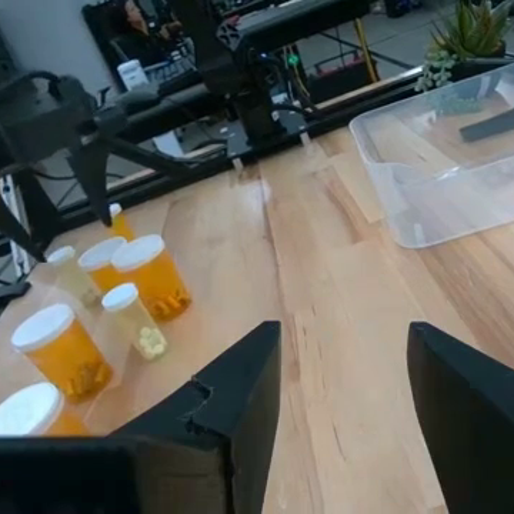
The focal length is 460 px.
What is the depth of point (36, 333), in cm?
32.7
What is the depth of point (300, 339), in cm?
33.1
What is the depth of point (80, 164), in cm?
41.1
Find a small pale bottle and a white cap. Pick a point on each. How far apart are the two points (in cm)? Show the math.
Small pale bottle: at (133, 321), depth: about 34.9 cm
White cap: at (47, 323), depth: about 33.4 cm
Gap in the image plane: about 5.7 cm
Depth gap = 34.9 - 33.4 = 1.5 cm
Distance = sqrt(gap in the image plane^2 + depth gap^2) = sqrt(5.7^2 + 1.5^2) = 5.9 cm
